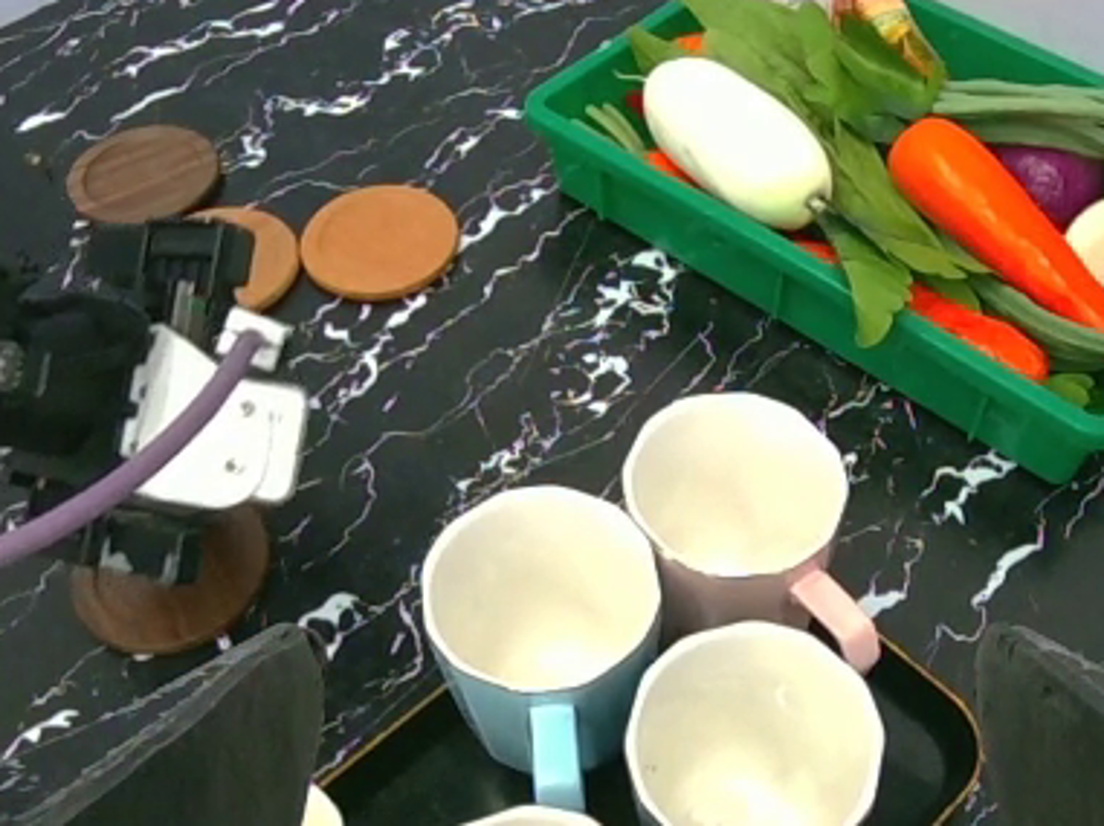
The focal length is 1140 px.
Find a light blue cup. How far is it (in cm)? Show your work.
Position in the image: (543, 586)
Opposite edges: (489, 751), (580, 494)
Apparent size = sqrt((580 - 489)^2 + (751 - 494)^2) = 273 px
Actual size: about 10.2 cm
Depth = focal length * actual size / apparent size = 1140 * 10.2 / 273 = 42.6 cm
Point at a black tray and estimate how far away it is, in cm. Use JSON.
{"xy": [418, 778], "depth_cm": 46.7}
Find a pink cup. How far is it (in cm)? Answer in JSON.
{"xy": [734, 485], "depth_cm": 44.2}
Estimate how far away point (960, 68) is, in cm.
69.0
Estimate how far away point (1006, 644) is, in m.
0.140
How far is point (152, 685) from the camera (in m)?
0.496
